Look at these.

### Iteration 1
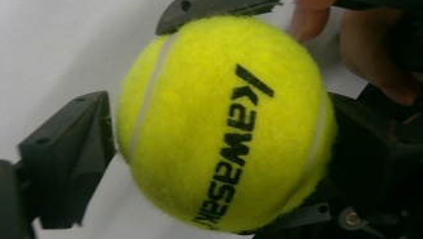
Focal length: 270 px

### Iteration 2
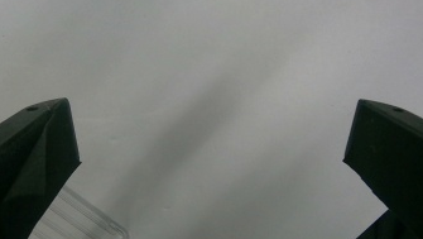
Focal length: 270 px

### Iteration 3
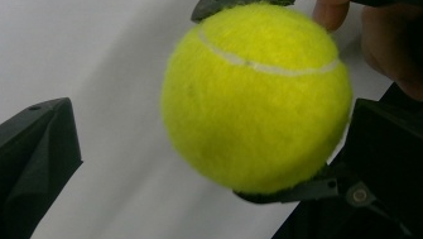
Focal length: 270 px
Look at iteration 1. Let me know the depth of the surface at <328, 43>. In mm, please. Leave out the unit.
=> 185
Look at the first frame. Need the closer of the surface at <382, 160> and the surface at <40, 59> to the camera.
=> surface at <382, 160>
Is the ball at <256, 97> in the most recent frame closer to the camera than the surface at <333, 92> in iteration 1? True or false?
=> True
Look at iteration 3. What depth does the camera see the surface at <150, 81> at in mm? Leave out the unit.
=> 175
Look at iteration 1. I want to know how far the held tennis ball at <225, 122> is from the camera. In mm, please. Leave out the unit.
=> 72
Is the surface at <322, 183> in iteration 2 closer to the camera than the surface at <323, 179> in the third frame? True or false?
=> False
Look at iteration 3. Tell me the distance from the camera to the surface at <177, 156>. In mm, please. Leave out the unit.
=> 187
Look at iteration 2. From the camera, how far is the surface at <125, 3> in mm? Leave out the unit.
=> 154
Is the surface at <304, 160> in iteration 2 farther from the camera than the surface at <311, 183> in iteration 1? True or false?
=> True
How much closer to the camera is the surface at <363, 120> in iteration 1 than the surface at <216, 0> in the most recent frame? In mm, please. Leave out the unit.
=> 22
